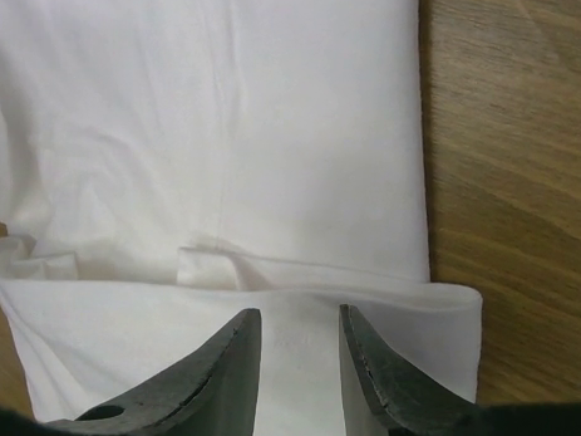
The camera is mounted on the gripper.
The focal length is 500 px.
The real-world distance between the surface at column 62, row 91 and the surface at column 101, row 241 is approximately 3 in.
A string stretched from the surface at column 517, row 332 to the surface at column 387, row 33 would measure 4 in.
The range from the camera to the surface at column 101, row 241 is 9 in.
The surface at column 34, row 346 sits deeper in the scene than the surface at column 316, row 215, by 4 in.
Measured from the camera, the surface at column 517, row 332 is 6 in away.
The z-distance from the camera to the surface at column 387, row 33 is 6 in.
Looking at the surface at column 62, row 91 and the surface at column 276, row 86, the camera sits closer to the surface at column 276, row 86.
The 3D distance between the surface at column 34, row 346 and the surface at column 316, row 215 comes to 7 in.
